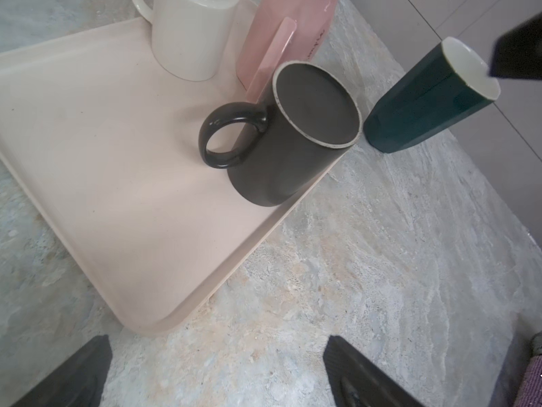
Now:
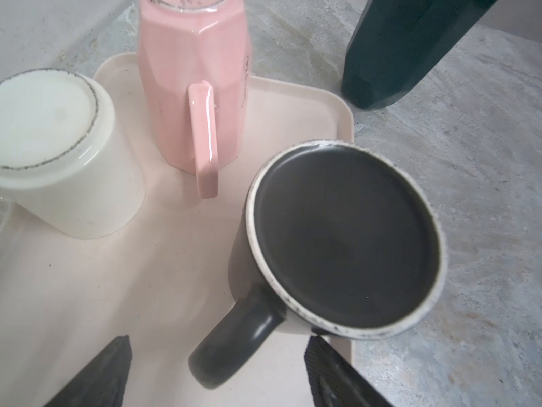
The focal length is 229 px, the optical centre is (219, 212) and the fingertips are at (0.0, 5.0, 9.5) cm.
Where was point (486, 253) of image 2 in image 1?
[384, 259]
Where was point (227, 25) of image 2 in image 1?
out of view
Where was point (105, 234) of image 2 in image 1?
[176, 75]
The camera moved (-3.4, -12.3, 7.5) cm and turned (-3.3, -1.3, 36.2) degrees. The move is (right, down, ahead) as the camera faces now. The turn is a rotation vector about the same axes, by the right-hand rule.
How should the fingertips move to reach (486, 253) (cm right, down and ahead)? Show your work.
In image 1: (384, 259)
Lens distortion: small
With the camera's turn undone = (384, 259) rotated by (3.3, 1.3, -36.2) degrees = (384, 137)
Parallax in y = 137 − 253 = -116 px
Pixels from centre = 137 − 212 = -75 px
Depth = (focal length × move down − pixels from centre × move ahead) / parallax = (229 × (-12.3) − (-75) × 7.5) / (-116) = (-2816.7 − (-562.5)) / (-116) = -2254.2 / (-116) = 19.4 cm
Right of the camera ≈ 22.8 cm
Down from the camera ≈ 3.2 cm
From the fingertips = (right, down, depth) − fingertips = (22.8, 3.2, 19.4) − (0.0, 5.0, 9.5) = (22.8, -1.8, 9.9) cm
Would closing now pinch that exact spot? no
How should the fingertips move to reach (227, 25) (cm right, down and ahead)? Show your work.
In image 1: out of view, so can't triangulate
Estimated depth ≈ 11.8 cm
Right of the camera ≈ 0.4 cm
Down from the camera ≈ -9.0 cm
From the fingertips = (right, down, depth) − fingertips = (0.4, -9.0, 11.8) − (0.0, 5.0, 9.5) = (0.4, -14.0, 2.3) cm
Would closing now pinch that exact spot? no
